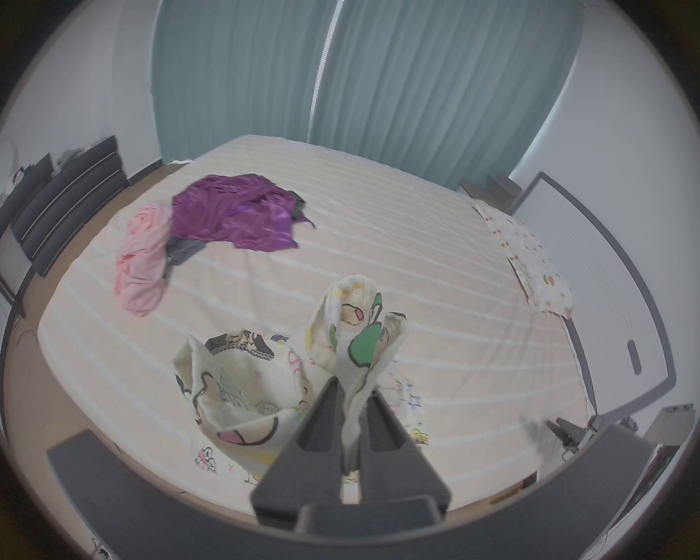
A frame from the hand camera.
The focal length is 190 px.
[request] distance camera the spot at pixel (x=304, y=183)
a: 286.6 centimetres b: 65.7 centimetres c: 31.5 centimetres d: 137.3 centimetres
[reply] b
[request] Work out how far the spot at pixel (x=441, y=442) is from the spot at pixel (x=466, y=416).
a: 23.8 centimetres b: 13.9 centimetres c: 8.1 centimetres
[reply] c
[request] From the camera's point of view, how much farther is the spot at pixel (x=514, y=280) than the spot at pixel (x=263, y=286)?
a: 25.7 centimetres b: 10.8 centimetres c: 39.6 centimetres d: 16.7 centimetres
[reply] a
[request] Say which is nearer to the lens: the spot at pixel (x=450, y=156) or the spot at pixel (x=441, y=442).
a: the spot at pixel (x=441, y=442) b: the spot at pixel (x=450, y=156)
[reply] a
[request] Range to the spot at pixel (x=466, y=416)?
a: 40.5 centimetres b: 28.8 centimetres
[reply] b
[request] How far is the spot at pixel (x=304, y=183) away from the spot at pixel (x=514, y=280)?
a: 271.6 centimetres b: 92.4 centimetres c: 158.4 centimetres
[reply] b
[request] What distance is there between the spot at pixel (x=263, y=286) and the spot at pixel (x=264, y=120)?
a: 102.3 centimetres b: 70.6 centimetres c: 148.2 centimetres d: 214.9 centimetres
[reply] c
